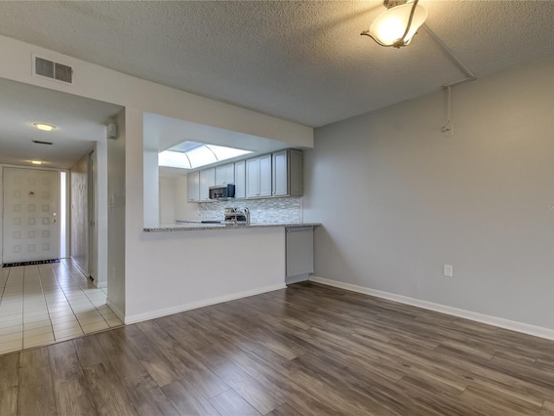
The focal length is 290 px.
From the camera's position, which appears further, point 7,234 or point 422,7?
point 7,234

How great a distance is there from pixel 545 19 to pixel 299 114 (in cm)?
246

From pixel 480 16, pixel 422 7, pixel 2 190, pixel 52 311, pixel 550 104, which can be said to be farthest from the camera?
pixel 2 190

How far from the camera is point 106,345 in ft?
7.61

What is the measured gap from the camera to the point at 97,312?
307 cm

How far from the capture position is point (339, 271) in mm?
4255

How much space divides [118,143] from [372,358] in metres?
3.11

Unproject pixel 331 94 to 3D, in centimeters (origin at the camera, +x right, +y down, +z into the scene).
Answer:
(61, -129, 328)

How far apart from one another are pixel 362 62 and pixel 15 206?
731 cm

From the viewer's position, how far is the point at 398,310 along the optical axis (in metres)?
3.28

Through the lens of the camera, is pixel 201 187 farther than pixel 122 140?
Yes

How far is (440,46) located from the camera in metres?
2.39

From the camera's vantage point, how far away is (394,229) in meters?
3.64

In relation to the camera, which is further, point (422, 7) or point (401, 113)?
point (401, 113)

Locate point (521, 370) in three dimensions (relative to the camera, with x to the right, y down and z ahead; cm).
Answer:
(170, 113, 205)

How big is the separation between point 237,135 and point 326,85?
4.29 feet

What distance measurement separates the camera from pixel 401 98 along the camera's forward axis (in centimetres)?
343

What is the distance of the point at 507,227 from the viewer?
2.81 meters

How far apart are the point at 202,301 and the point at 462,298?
2.84 m

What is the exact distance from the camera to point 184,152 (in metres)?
6.35

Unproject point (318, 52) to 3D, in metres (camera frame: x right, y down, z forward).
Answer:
(0.34, -1.30, 2.42)

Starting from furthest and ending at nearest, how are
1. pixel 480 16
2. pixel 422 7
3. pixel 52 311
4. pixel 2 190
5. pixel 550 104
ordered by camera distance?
pixel 2 190, pixel 52 311, pixel 550 104, pixel 480 16, pixel 422 7

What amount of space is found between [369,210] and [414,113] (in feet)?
4.25
